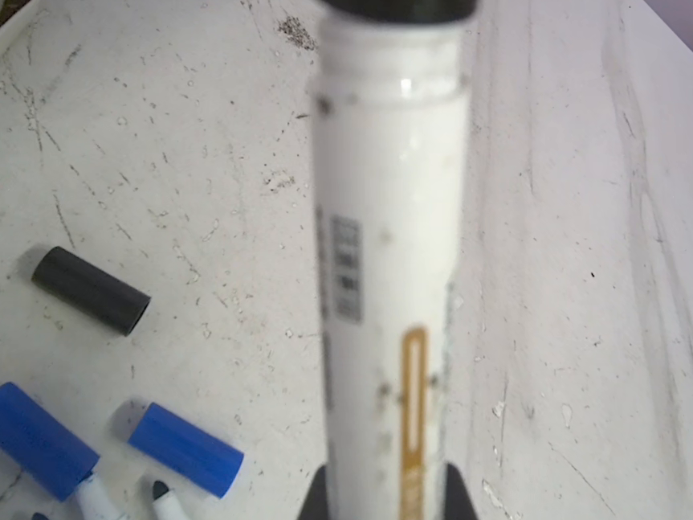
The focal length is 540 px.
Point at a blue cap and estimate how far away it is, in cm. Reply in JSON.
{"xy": [10, 416], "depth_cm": 15.2}
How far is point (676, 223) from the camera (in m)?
0.374
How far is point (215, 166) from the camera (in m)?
0.226
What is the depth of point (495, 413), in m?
0.240
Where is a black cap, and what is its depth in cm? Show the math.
Pixel: (74, 280)
Endpoints: (41, 261), (140, 317)
Apparent span = √((140 - 41)² + (317 - 261)²) = 114 px
Physical span ≈ 3.4 cm
Depth = focal length × physical span / apparent span = 540 × 3.4 / 114 = 16.1 cm
